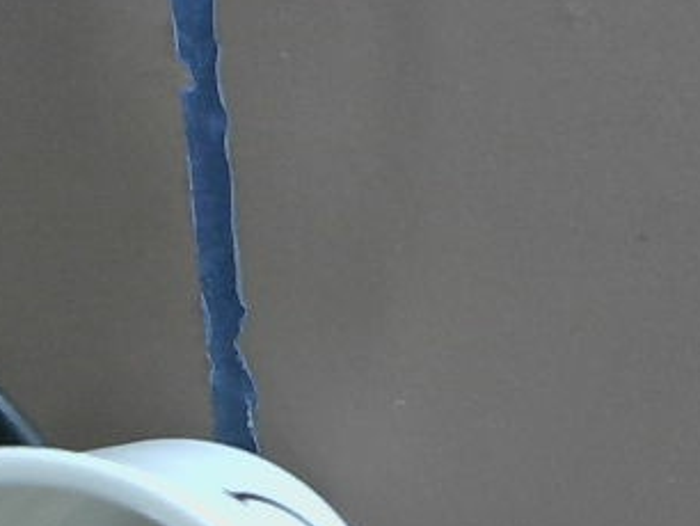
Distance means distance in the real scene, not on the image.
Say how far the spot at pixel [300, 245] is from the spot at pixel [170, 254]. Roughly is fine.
3 cm.

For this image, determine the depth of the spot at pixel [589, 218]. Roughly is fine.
22 cm.

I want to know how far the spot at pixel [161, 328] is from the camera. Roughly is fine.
23 cm.

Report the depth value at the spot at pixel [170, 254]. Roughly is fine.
23 cm.

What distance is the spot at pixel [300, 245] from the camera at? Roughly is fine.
23 cm.

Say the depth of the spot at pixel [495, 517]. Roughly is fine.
23 cm.

